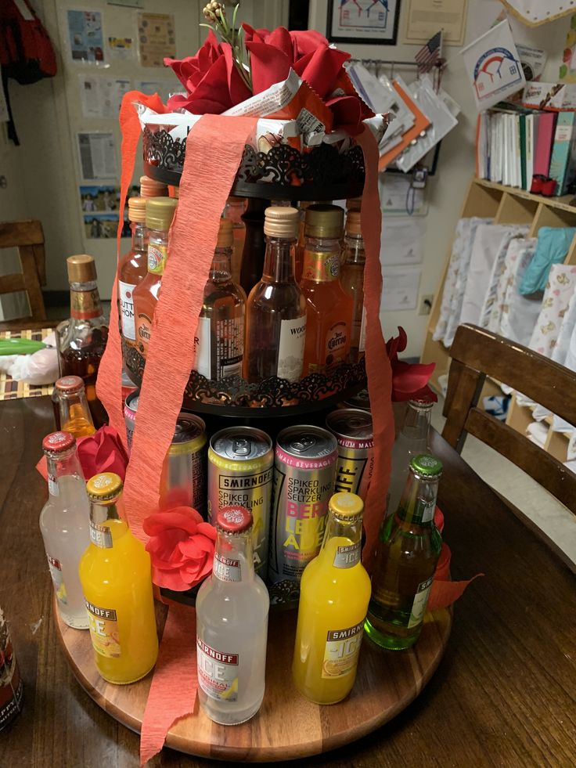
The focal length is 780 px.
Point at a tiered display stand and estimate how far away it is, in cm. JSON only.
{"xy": [280, 410], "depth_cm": 67.9}
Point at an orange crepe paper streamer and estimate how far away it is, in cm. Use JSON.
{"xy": [375, 352], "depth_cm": 70.1}
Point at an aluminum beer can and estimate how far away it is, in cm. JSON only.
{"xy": [299, 504], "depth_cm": 69.0}
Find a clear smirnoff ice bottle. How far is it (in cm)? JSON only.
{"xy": [232, 625], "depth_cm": 62.1}
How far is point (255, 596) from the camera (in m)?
0.632
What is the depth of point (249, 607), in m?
0.627
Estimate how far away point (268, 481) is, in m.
0.690
